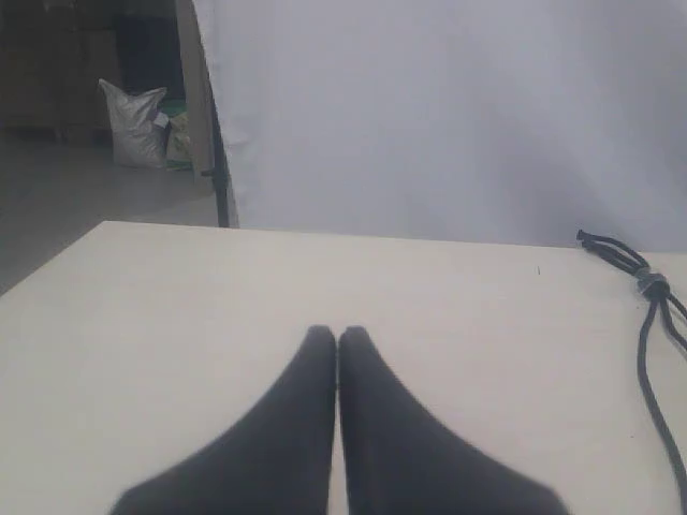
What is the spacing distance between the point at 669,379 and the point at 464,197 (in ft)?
1.351

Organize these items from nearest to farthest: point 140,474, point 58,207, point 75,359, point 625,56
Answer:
point 140,474 → point 75,359 → point 625,56 → point 58,207

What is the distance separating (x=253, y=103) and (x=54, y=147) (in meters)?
2.999

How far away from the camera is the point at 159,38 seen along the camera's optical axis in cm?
277.3

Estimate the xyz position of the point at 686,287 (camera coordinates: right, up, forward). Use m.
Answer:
(0.401, -0.062, 0.621)

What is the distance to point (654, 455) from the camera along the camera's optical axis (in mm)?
367

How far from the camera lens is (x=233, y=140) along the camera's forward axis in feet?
2.710

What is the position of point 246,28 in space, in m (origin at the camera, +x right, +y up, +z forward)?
(-0.136, 0.292, 0.757)

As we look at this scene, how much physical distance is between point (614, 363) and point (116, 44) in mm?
2978

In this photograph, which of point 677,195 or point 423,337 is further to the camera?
point 677,195

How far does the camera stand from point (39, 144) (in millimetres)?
3301

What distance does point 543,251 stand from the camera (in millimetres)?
688

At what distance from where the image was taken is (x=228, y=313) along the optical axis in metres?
0.520

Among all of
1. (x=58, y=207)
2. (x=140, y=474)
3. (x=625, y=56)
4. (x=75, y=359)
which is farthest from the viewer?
(x=58, y=207)

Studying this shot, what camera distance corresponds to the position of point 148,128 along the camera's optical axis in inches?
109.25

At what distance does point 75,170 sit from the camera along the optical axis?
9.545 feet

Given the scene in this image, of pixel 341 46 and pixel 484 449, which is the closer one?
pixel 484 449

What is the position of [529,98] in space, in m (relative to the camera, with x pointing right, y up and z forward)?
(0.262, 0.189, 0.740)

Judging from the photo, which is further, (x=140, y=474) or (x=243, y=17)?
(x=243, y=17)

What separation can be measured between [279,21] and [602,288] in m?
0.544

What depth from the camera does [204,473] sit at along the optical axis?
0.198 ft

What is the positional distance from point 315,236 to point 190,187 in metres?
2.198

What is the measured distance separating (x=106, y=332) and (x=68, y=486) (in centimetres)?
17.1
